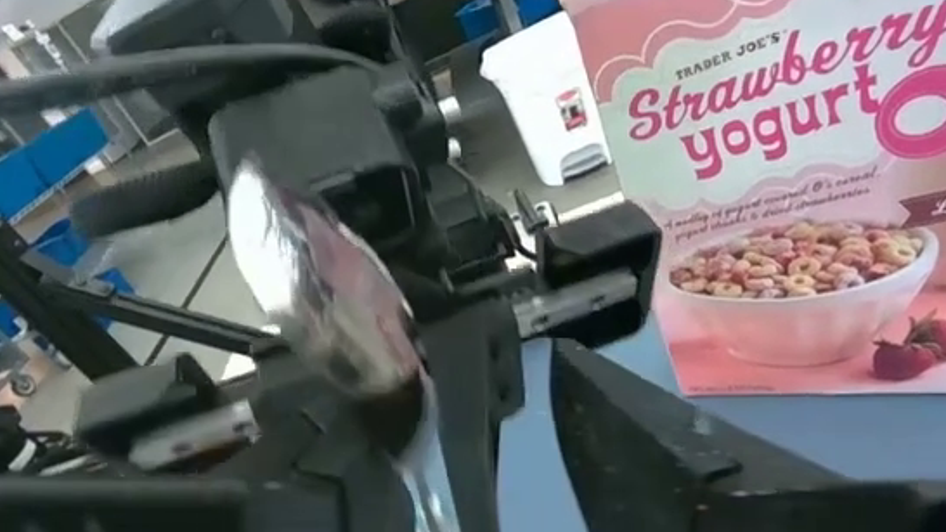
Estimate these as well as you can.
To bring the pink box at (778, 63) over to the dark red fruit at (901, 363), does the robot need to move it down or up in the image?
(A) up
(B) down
B
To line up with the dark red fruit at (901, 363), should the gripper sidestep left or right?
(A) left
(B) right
B
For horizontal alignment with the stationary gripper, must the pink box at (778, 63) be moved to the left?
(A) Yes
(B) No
A
